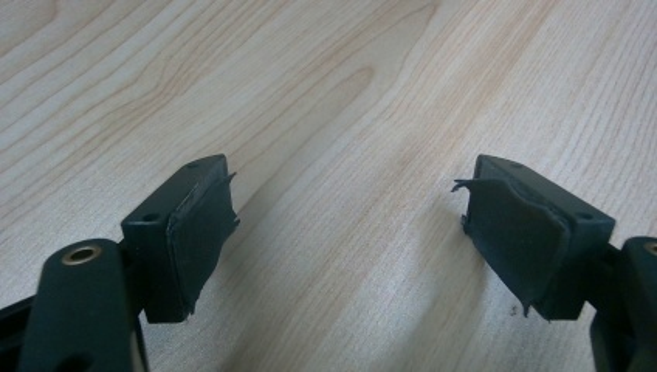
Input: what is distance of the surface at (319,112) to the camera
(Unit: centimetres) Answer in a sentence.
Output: The estimated depth of the surface at (319,112) from the camera is 12.3 centimetres.
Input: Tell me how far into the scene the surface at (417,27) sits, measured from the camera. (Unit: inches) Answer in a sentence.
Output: The range from the camera to the surface at (417,27) is 5.6 inches.
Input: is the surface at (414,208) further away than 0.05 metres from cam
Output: Yes.
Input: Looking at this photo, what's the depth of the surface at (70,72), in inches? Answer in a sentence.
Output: The range from the camera to the surface at (70,72) is 5.1 inches.
